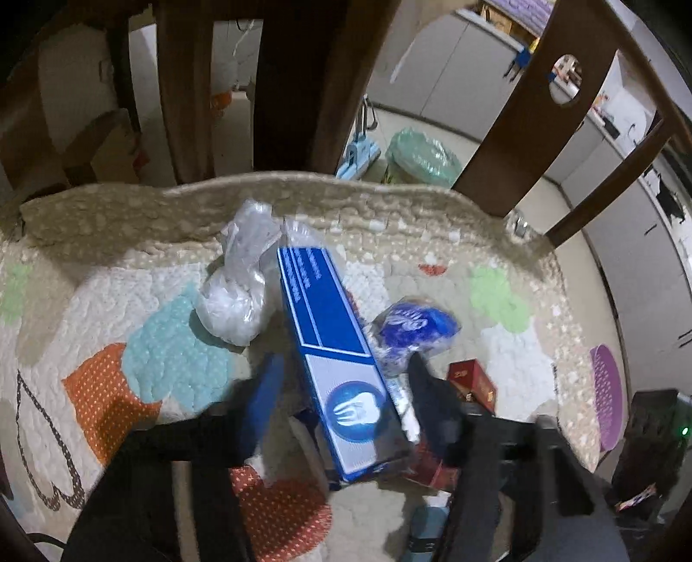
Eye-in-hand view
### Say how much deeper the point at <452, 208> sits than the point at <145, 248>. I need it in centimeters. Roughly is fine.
7

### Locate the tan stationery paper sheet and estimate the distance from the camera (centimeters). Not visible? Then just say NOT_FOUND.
NOT_FOUND

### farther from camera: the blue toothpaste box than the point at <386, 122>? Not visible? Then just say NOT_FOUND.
No.

